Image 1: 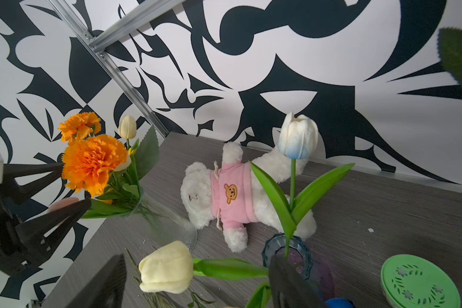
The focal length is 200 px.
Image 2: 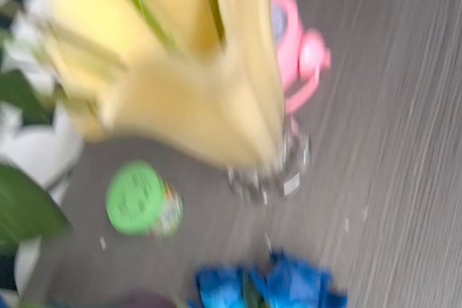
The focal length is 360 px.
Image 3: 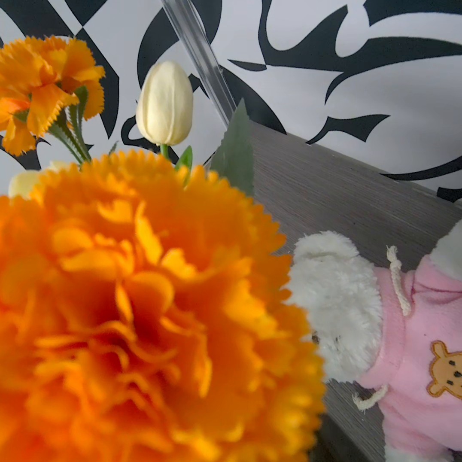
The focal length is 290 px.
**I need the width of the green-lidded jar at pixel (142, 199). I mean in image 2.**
3 inches

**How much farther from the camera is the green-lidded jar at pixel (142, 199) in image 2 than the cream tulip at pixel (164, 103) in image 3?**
8 inches

